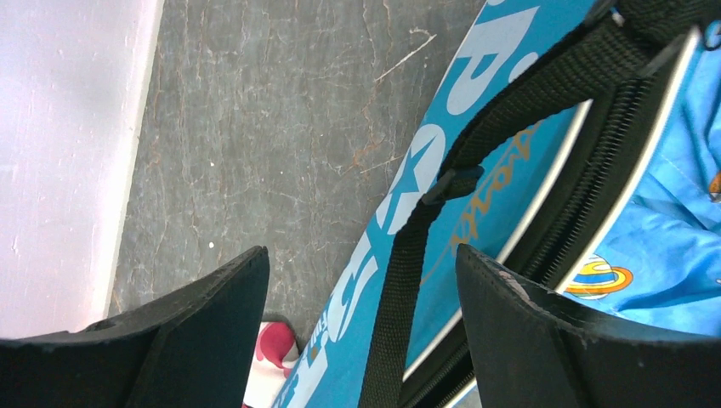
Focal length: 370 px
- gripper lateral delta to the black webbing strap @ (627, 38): 7.1 cm right
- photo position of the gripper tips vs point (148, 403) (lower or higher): higher
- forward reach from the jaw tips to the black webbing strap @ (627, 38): 1.4 cm
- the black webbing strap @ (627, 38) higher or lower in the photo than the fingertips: higher
